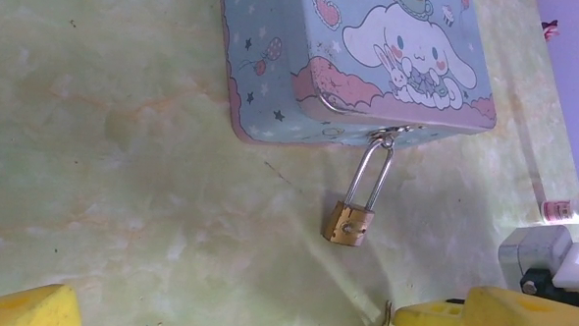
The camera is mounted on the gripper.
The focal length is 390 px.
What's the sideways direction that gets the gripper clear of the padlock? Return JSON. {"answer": "left"}
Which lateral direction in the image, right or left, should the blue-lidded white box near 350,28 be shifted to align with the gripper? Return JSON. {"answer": "left"}
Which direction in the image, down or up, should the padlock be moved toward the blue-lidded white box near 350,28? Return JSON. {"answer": "up"}
